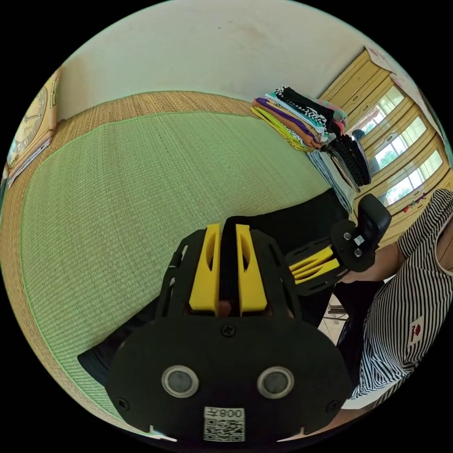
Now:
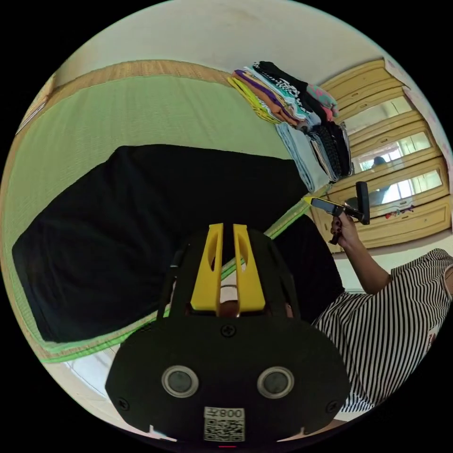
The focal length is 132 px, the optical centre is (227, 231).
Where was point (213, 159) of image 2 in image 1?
[296, 213]
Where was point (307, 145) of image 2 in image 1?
[332, 164]
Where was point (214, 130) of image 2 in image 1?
[281, 177]
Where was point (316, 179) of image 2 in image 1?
[348, 197]
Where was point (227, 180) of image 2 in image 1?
[310, 231]
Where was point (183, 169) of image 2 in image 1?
[284, 230]
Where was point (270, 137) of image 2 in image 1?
[310, 169]
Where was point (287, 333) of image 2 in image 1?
on the gripper
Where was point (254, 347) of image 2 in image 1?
on the gripper
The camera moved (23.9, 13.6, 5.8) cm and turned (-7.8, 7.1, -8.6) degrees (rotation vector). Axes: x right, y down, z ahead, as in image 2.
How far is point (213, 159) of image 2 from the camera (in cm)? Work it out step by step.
Match in image 1: (296, 213)
Lens distortion: too large to triangulate
Depth ~ 37.9 cm
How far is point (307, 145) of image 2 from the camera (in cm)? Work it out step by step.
Match in image 1: (332, 164)
Lens distortion: too large to triangulate
Depth ~ 78.8 cm
